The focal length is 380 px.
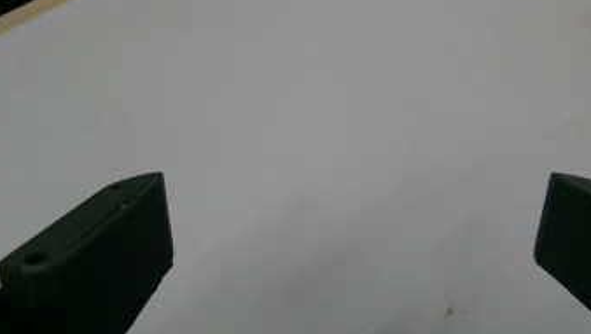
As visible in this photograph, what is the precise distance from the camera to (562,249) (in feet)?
0.266

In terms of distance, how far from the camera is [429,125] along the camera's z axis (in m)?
0.196

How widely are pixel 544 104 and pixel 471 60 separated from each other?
0.160 ft

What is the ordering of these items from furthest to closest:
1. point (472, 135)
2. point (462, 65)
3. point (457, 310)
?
point (462, 65) > point (472, 135) > point (457, 310)

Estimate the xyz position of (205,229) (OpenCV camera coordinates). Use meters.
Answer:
(-0.043, 0.031, 0.188)

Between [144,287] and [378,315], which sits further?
[378,315]

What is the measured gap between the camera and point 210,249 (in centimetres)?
18.1

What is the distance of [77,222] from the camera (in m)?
0.071

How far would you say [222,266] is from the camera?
0.571ft

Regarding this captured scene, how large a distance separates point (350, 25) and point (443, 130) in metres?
0.108

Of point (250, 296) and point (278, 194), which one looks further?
point (278, 194)

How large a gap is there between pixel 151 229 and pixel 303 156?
0.124 metres

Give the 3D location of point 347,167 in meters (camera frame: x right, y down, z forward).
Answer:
(0.026, 0.000, 0.191)

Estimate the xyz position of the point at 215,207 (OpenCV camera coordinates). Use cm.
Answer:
(-4.0, 2.0, 19.4)

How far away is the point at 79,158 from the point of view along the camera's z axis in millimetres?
237

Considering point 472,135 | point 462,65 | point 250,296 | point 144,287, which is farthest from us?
point 462,65

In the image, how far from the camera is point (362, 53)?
0.239m

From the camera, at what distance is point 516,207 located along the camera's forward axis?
0.523ft

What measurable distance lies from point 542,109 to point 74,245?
208 millimetres

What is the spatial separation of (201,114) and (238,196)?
68mm

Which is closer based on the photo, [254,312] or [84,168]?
[254,312]

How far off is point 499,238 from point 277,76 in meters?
0.158

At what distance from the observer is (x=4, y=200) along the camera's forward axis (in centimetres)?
23.0
